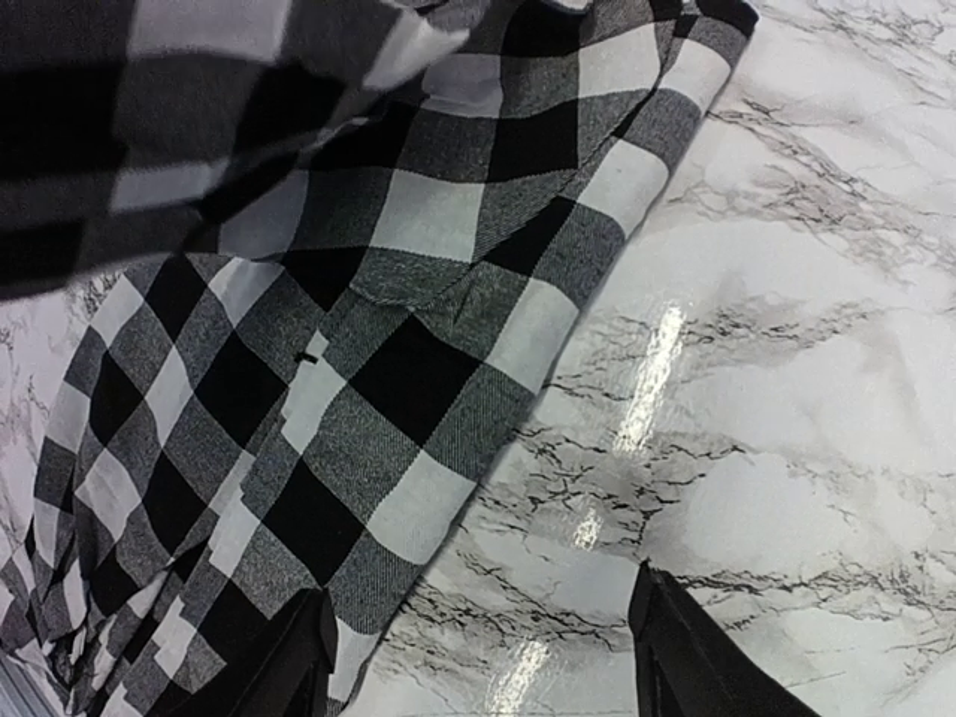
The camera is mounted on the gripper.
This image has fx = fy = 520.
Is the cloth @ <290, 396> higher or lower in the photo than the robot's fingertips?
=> higher
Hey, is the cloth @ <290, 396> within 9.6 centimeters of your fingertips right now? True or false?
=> false
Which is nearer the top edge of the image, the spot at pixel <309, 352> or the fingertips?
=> the spot at pixel <309, 352>
